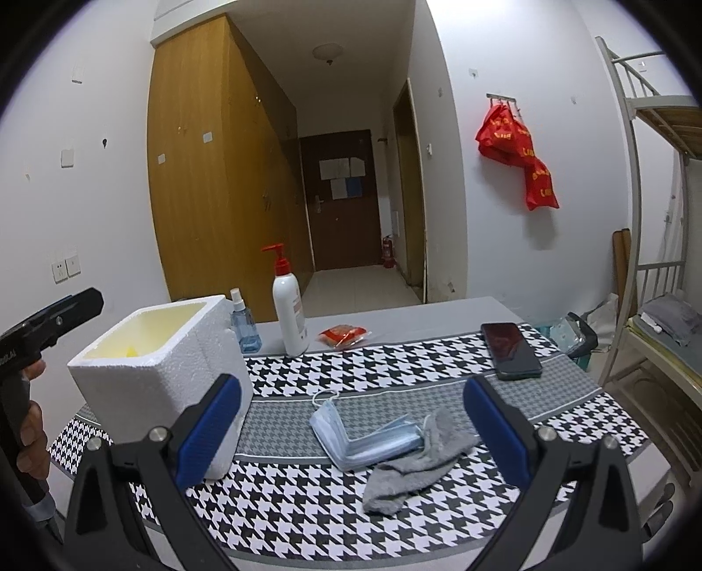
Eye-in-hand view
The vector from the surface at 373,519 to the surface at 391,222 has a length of 377.7 cm.
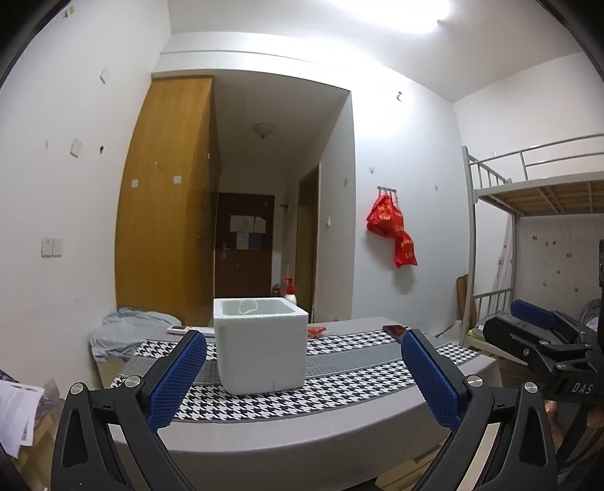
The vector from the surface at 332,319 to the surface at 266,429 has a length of 188.2 cm.
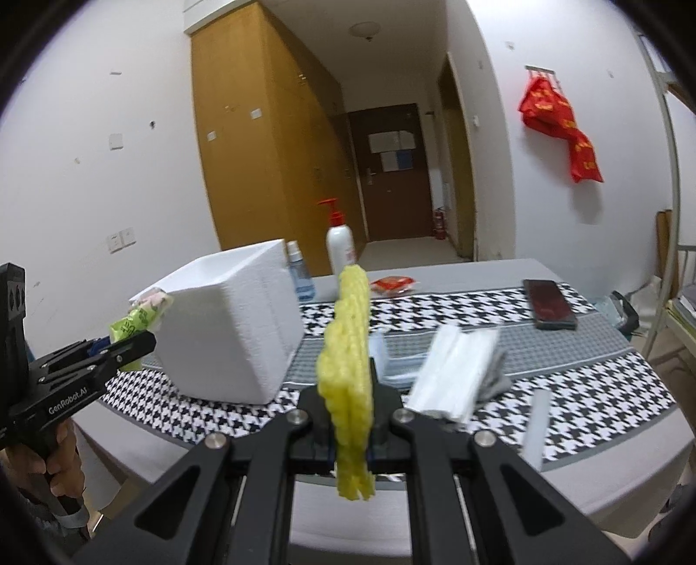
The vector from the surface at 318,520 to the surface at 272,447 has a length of 16.9 cm.
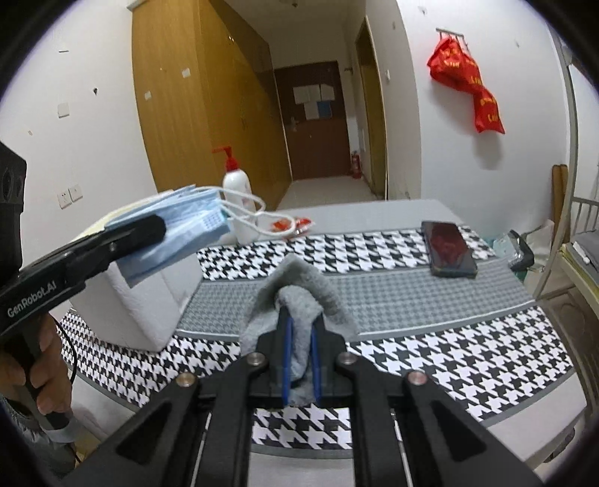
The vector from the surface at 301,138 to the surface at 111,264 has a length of 382.4 cm.
